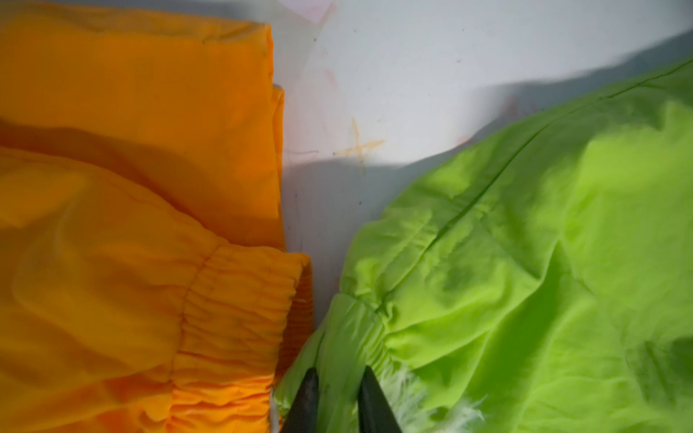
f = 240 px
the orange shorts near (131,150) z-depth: 0.109 metres
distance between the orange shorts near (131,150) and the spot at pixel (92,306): 0.064 metres
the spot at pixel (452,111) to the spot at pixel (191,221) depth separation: 0.039 metres
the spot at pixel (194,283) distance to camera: 0.097 metres
